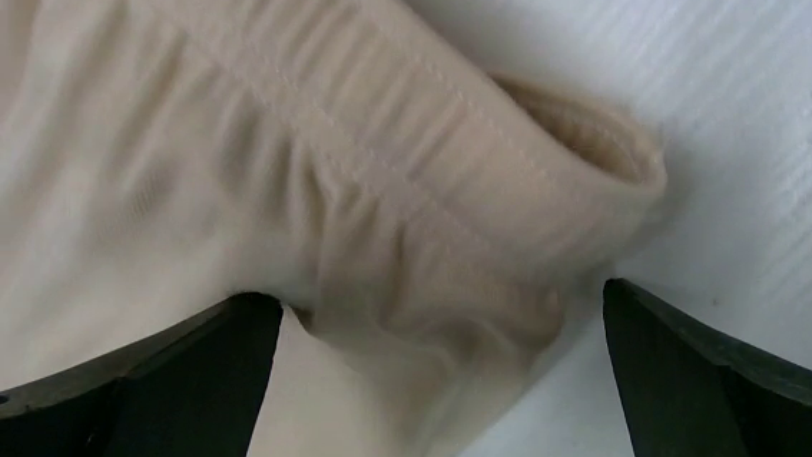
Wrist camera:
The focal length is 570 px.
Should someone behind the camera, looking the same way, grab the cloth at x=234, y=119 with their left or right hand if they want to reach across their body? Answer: right
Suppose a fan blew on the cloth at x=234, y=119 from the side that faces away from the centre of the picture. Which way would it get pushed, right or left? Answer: right
